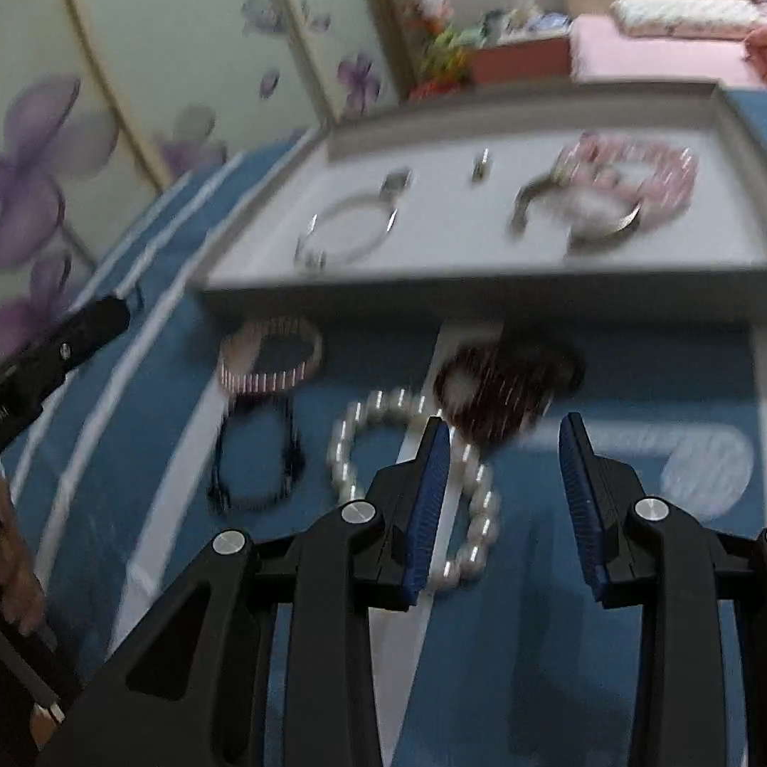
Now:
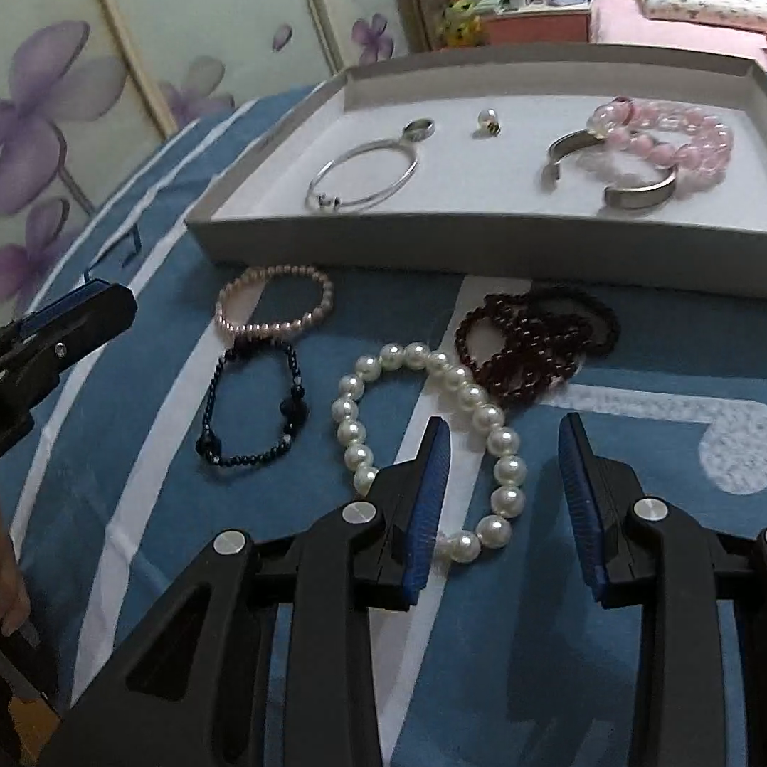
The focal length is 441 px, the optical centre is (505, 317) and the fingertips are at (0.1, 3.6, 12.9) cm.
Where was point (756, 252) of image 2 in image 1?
[717, 282]
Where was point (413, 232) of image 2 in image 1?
[393, 285]
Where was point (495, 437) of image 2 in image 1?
[469, 479]
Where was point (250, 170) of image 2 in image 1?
[242, 227]
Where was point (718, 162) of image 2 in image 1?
[681, 192]
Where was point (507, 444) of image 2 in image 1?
[480, 483]
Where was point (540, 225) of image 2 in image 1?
[509, 271]
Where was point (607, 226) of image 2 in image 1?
[572, 268]
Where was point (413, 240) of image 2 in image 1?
[390, 297]
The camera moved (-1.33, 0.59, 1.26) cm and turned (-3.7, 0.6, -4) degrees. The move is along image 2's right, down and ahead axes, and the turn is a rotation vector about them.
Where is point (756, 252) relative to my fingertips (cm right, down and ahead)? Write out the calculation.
Same point in image 1: (717, 282)
Lens distortion: too large to triangulate
Estimated depth ~ 13.2 cm
Right of the camera ~ 8.6 cm
Down from the camera ~ -2.2 cm
From the fingertips = (right, down, depth) - fingertips = (8.6, -2.2, 13.2) - (0.1, 3.6, 12.9) = (8.5, -5.8, 0.3) cm
Between the fingers? no
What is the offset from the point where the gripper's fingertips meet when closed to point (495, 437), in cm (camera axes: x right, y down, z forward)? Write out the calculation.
Same point in image 1: (469, 479)
Lens distortion: small
Without the rotation = (469, 479) rotated by (3.7, -0.6, 4) degrees = (455, 445)
Parallax in x = 455 - 495 = -40 px
Pixels from centre = 455 - 505 = -50 px
Depth = (focal length * move right - pixels from centre * move ahead) / parallax = (441 * (-1.33) - (-50) * 1.26) / (-40) = (-586.53 - (-63)) / (-40) = -523.53 / (-40) = 13.1 cm
Right of the camera = (x - centre x) * depth / focal length = (495 - 505) * 13.1 / 441 = -0.3 cm
Down from the camera = (y - centre y) * depth / focal length = (437 - 317) * 13.1 / 441 = 3.6 cm
From the fingertips = (right, down, depth) - fingertips = (-0.3, 3.6, 13.1) - (0.1, 3.6, 12.9) = (-0.4, 0.0, 0.2) cm
Between the fingers? yes
